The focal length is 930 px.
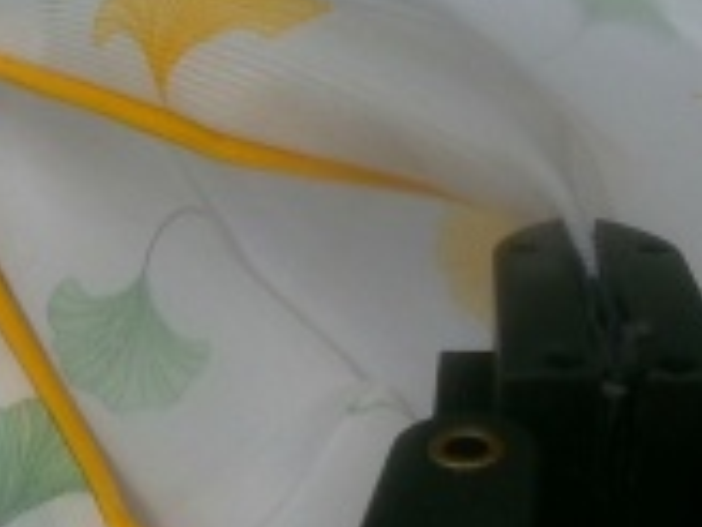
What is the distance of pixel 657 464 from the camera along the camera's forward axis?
7.6cm

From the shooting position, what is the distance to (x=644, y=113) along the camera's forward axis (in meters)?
0.284

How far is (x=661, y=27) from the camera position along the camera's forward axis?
30.5cm

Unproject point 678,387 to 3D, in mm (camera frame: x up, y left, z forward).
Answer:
(-10, -27, 75)

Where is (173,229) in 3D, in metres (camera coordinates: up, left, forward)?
(0.009, 0.047, 0.265)

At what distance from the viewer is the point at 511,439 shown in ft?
0.239

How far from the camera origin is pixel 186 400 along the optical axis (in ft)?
0.792

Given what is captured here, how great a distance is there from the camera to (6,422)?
0.243 m

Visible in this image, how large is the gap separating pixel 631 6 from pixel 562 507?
269 mm

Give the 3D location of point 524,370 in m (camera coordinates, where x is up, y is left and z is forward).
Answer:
(-0.009, -0.015, 0.078)

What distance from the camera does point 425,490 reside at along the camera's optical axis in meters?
0.068

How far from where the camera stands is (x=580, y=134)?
11.05 inches

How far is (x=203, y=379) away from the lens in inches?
9.62

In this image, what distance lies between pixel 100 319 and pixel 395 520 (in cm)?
20.3

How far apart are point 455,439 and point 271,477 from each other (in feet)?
0.525
